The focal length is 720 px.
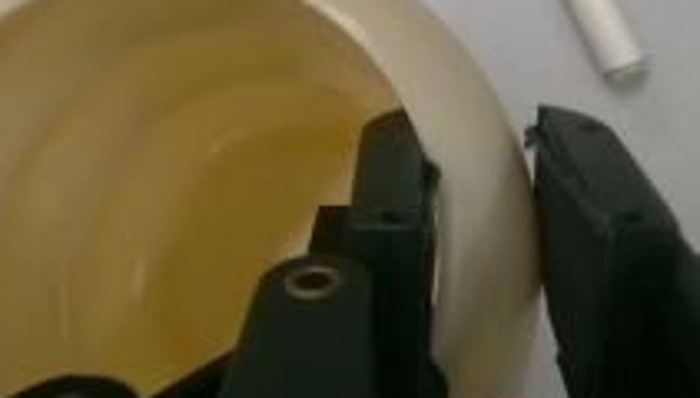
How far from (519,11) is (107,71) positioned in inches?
4.88

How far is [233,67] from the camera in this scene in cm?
16.5

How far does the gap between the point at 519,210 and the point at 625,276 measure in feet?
0.070

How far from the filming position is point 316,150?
0.182 metres

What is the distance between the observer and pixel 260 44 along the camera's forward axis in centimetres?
15.6

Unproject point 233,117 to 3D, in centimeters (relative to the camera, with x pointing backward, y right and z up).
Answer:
(-17.7, -2.8, 2.0)

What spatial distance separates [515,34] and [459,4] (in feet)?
0.069

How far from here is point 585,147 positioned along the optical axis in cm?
8.9

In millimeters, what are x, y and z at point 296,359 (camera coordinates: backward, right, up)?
(-63, -4, -13)

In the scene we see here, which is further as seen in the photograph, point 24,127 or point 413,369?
point 24,127

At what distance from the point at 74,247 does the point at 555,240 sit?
0.125 metres

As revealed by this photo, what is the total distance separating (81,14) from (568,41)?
0.457ft

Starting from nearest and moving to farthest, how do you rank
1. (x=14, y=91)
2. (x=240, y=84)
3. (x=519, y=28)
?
1. (x=14, y=91)
2. (x=240, y=84)
3. (x=519, y=28)

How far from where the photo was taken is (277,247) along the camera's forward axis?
0.619ft

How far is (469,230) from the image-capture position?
0.088 m

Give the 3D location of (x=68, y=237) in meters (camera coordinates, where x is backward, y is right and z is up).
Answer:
(-0.174, -0.065, -0.008)

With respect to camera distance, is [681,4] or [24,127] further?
[681,4]

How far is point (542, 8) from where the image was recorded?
21.5 cm

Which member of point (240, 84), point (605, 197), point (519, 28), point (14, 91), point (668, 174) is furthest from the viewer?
point (519, 28)

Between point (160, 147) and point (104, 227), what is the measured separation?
2.3 centimetres

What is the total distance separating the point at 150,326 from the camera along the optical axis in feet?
0.610

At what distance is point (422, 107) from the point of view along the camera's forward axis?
93 millimetres
